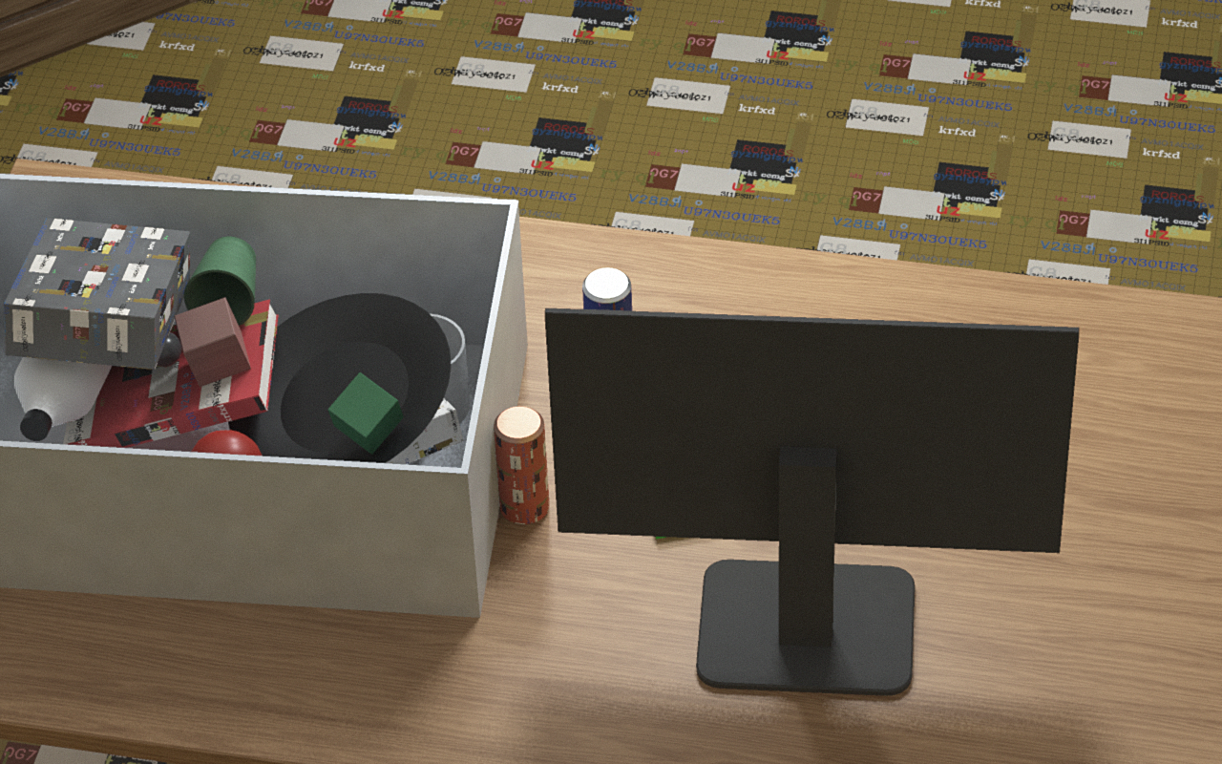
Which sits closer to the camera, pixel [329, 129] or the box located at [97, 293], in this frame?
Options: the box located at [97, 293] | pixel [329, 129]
the box located at [97, 293]
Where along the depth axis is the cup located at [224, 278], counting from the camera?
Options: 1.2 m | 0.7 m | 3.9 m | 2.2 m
3.9 m
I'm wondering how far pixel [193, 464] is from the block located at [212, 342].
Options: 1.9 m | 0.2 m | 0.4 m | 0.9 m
0.2 m
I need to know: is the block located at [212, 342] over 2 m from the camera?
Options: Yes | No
Yes
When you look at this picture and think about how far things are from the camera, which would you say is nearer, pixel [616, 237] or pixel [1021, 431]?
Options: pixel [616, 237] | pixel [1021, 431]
pixel [1021, 431]
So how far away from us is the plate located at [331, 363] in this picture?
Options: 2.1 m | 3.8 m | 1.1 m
3.8 m
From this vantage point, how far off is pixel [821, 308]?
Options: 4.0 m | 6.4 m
4.0 m
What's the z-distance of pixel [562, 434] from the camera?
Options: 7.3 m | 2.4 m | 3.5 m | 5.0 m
3.5 m
